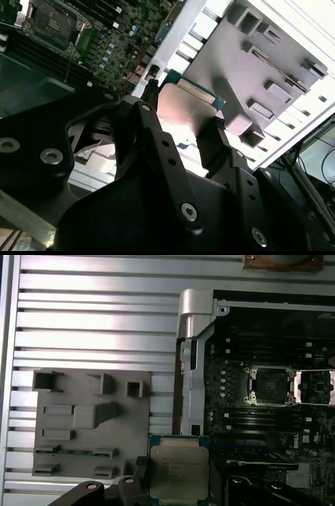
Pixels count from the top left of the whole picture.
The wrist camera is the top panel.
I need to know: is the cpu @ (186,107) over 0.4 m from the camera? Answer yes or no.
no

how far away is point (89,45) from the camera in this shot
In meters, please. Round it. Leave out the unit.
0.35

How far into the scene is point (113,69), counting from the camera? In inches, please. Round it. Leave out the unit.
15

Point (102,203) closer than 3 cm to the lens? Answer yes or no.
no

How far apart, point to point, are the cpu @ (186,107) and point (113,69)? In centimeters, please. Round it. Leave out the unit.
26

